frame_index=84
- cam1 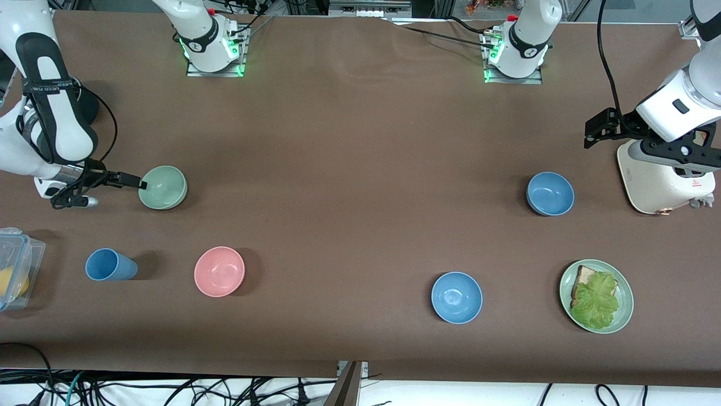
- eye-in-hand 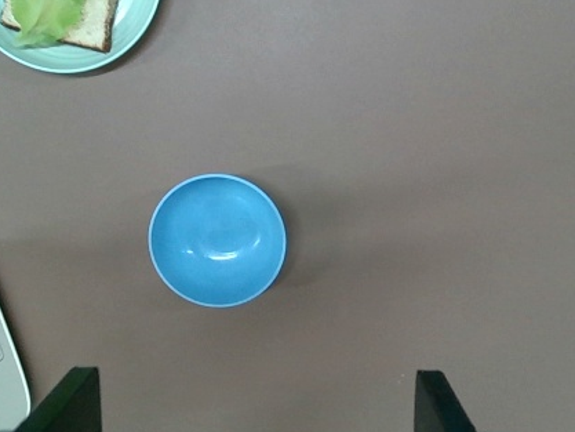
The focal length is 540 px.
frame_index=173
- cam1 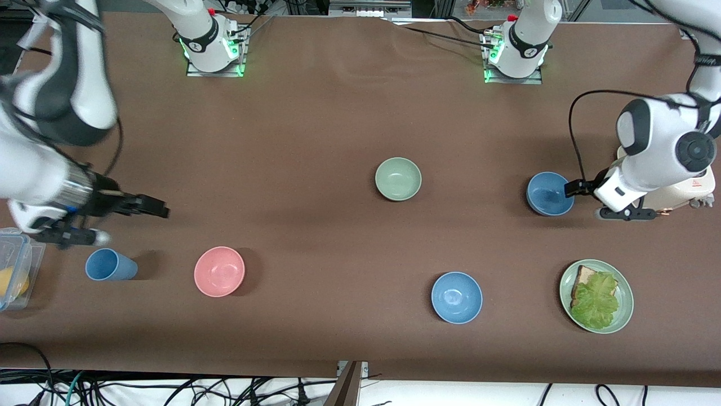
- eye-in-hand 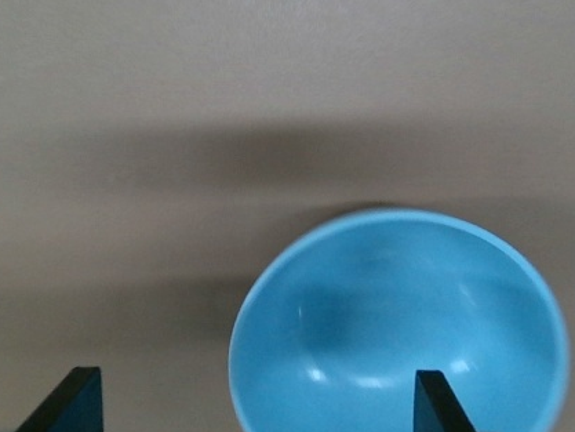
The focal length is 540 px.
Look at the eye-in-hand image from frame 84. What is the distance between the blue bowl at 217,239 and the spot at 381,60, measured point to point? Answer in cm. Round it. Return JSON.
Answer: {"estimate_cm": 25}
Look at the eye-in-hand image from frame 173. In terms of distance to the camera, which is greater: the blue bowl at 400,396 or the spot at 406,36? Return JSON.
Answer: {"estimate": "blue bowl at 400,396"}
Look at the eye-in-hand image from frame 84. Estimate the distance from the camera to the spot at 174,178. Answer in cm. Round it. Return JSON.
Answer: {"estimate_cm": 57}
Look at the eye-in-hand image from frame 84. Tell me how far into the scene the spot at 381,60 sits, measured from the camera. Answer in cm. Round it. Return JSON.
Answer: {"estimate_cm": 54}
